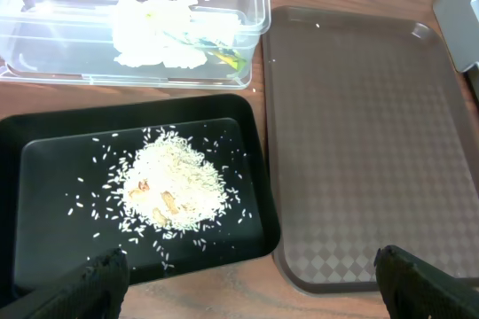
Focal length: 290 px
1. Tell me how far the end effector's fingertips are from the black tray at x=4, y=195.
31.1 centimetres
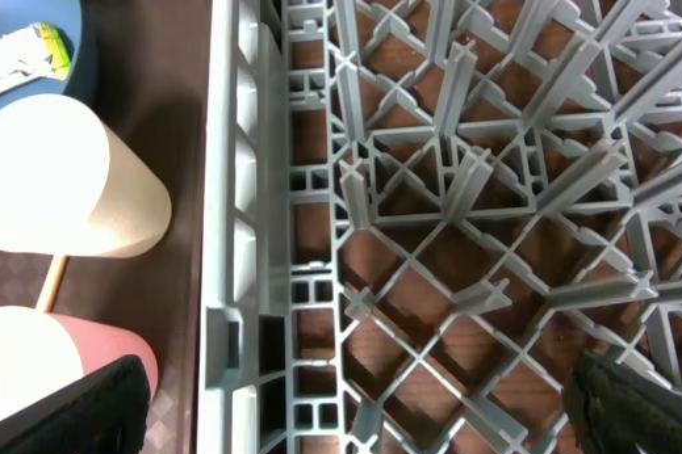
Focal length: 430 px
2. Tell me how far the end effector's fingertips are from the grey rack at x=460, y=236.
17.8 centimetres
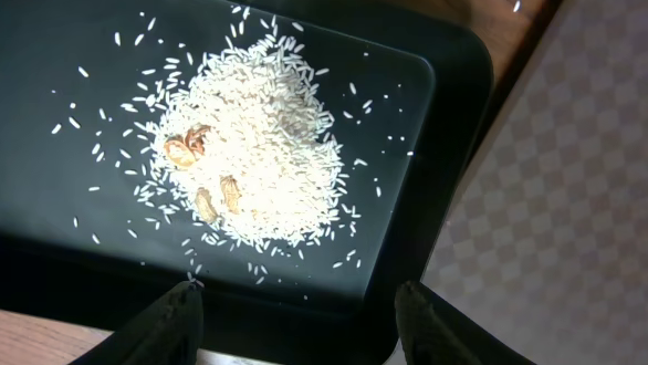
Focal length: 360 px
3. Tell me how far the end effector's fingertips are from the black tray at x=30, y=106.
18.7 centimetres
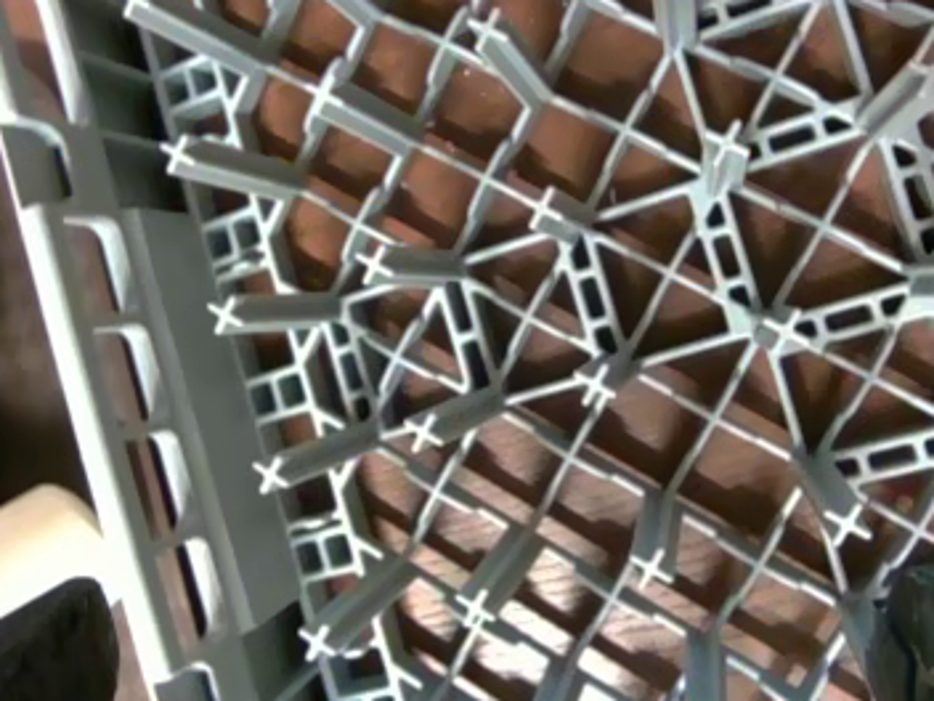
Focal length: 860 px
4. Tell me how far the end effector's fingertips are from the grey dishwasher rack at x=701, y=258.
23.9 centimetres
